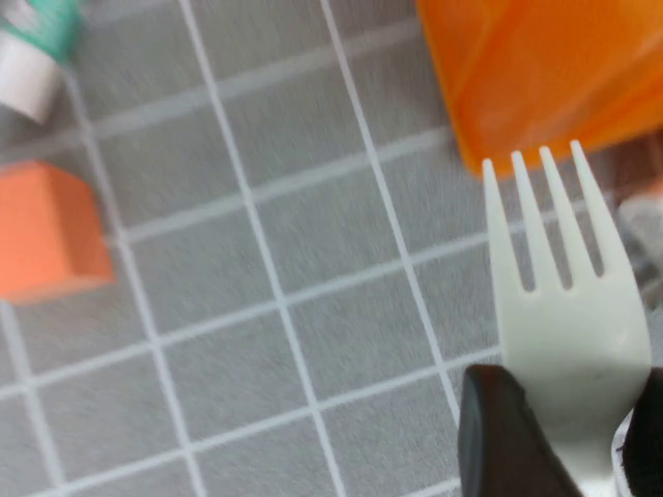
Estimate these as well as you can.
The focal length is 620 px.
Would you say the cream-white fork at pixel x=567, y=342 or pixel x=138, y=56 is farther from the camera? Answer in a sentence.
Of the pair the cream-white fork at pixel x=567, y=342 and pixel x=138, y=56, the one farther out is pixel x=138, y=56.
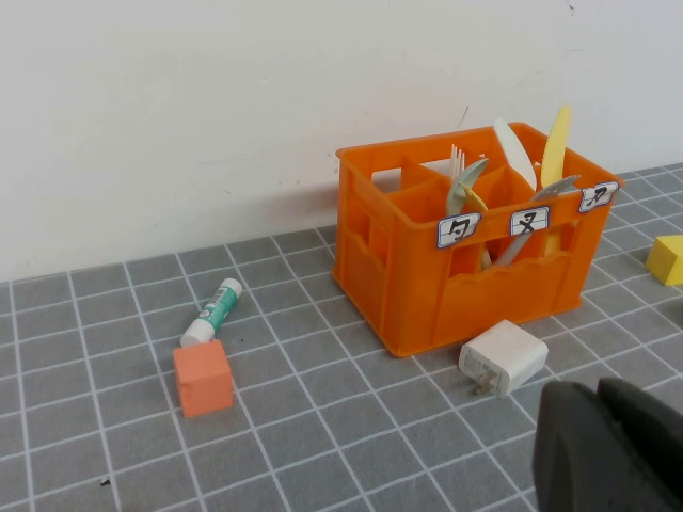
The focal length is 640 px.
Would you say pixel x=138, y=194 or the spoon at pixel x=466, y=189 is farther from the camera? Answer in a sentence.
Of the pair pixel x=138, y=194 and the spoon at pixel x=466, y=189, the one farther out is pixel x=138, y=194.
